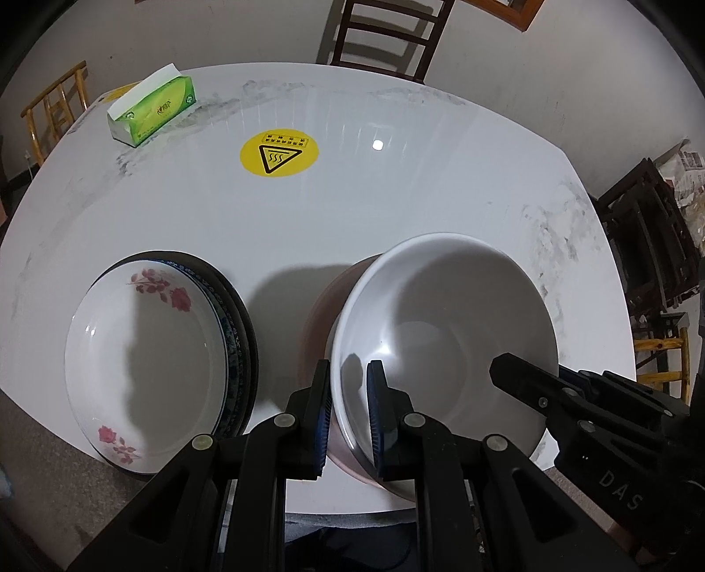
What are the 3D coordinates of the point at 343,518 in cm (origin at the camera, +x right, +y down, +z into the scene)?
(-0.8, 21.7, 20.3)

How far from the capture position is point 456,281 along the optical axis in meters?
0.139

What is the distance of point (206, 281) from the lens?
0.640 feet

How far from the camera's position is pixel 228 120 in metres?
0.303

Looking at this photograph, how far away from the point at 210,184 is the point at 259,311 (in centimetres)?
16.8

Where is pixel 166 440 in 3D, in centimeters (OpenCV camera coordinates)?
(-15.6, 12.0, 16.7)

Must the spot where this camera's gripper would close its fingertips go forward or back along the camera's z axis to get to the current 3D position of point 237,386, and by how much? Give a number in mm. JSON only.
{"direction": "forward", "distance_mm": 42}

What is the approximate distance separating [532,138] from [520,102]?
0.752 m

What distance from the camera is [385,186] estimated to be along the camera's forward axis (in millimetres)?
300

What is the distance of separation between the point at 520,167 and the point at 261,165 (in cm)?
44.8

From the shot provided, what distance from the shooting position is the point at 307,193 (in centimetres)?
27.6

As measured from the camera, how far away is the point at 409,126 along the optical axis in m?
0.360

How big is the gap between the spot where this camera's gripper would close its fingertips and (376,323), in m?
0.029

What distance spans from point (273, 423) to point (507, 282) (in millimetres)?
126

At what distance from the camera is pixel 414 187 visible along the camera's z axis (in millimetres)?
308

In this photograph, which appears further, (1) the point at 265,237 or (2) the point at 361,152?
(2) the point at 361,152

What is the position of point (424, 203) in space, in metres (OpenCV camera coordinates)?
(0.088, -0.115, 0.302)

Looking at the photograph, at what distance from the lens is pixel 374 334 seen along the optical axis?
14.5cm

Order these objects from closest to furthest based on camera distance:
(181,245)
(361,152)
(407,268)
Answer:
(407,268)
(181,245)
(361,152)

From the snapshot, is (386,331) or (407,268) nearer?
(407,268)

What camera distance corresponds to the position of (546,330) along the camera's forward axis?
113 millimetres

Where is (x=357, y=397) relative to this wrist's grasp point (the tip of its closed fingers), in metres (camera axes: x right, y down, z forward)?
(0.004, 0.016, 0.002)

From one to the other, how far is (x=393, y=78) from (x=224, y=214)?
47.1 cm

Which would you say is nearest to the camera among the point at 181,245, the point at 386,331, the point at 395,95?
the point at 386,331

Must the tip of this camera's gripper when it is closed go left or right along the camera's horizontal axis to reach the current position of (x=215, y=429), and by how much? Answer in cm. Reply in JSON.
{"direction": "left", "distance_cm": 9.2}

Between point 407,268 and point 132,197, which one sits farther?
point 132,197

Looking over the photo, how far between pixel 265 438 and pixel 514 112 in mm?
1523
